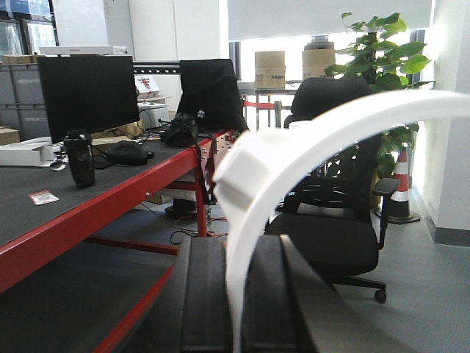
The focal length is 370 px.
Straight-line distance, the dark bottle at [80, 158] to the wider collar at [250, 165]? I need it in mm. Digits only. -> 1314
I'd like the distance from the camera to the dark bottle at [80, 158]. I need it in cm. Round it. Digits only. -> 129
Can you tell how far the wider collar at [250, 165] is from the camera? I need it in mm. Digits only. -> 89
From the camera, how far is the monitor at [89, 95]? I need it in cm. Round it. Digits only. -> 151
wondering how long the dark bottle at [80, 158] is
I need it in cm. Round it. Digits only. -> 22
